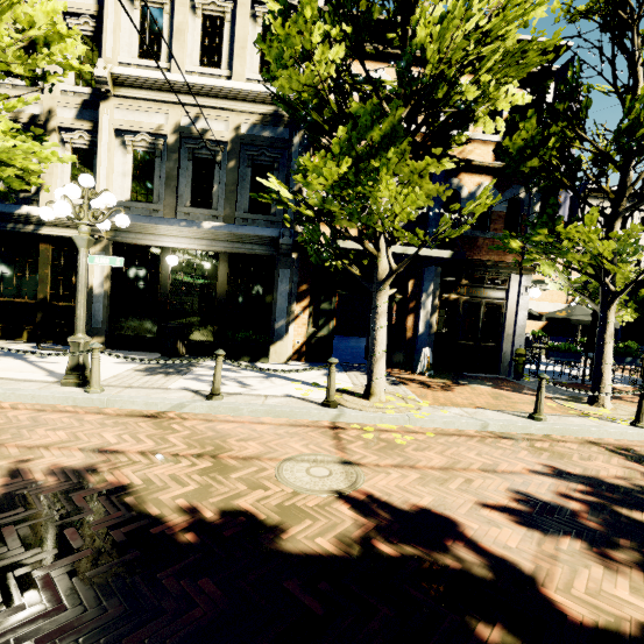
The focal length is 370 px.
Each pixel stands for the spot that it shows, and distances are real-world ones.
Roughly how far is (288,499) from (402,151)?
5253 mm

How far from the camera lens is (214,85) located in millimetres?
9828

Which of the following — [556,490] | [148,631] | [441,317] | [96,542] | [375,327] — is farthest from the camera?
[441,317]

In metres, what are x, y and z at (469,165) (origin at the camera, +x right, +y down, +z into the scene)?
(4.37, -4.60, 11.00)

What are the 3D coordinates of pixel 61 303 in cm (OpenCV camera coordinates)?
(-739, -52, 1059)

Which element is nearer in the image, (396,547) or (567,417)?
(396,547)

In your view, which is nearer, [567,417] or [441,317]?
[567,417]

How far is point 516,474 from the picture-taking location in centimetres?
477

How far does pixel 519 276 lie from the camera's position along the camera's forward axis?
11.3 meters

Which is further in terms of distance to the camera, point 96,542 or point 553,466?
point 553,466

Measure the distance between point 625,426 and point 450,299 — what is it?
551 centimetres

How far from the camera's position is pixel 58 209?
580 cm

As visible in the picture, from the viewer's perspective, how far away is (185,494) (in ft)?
12.0

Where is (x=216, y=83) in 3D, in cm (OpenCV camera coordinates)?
(-279, -627, 985)

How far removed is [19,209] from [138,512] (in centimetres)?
1049

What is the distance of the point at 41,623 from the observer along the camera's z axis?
85.6 inches

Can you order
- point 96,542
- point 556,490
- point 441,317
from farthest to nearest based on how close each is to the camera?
point 441,317 → point 556,490 → point 96,542

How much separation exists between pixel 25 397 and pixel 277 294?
6115mm

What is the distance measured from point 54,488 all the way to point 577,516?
17.2ft

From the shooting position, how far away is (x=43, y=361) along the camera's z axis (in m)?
8.29

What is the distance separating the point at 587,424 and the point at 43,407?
933cm

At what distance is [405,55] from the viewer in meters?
5.80

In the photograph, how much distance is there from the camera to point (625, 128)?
6.28m
